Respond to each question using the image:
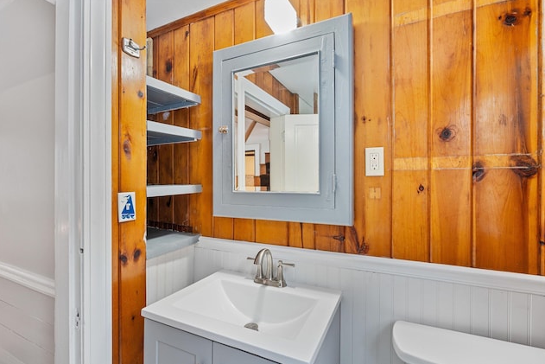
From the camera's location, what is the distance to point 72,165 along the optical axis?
88 cm

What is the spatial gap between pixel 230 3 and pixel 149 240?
4.18 ft

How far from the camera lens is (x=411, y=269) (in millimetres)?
949

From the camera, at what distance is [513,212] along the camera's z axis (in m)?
0.85

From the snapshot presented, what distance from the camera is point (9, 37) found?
1.16m

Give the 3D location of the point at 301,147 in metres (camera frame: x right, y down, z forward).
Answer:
(0.13, -0.15, 1.13)

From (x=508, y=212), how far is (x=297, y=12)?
3.76ft

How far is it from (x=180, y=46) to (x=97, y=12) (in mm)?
631

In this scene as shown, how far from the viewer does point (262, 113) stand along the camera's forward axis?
1.21 metres

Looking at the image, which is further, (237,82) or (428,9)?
(237,82)

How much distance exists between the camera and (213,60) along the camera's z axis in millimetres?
1320

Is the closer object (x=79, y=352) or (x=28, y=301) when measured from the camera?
(x=79, y=352)

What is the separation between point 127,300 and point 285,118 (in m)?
0.98

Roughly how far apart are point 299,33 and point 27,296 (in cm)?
164

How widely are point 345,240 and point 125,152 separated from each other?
95 cm

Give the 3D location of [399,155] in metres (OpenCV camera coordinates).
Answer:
(0.49, -0.10, 0.99)

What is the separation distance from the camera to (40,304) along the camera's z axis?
1048mm

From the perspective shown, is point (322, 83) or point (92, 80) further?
point (322, 83)

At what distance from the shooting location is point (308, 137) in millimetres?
1110

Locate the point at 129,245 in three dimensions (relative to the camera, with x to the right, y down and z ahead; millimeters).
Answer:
(-558, 249, 996)

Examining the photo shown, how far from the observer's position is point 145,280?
1.08 metres
